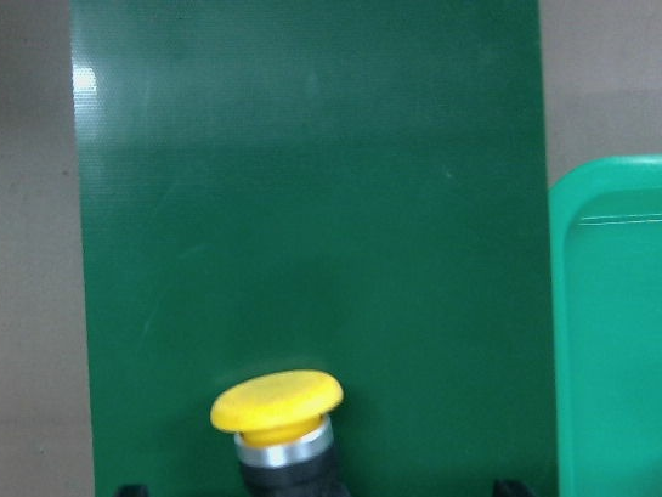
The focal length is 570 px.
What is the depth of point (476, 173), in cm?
17.6
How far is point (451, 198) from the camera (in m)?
0.176
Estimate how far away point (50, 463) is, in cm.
24.8
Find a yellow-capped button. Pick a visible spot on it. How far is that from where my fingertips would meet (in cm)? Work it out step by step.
Where the fingertips would meet: pixel (317, 495), depth ≈ 16.0 cm
Yellow-capped button: pixel (275, 407), depth ≈ 15.2 cm
Ahead = object depth − fingertip depth = 15.2 − 16.0 = -0.8 cm
Right of the fingertips ≈ -1.2 cm
Down from the fingertips ≈ -2.6 cm
Distance = √(ahead² + right² + down²) = √((-0.8)² + (-1.2)² + (-2.6)²) = 3.0 cm
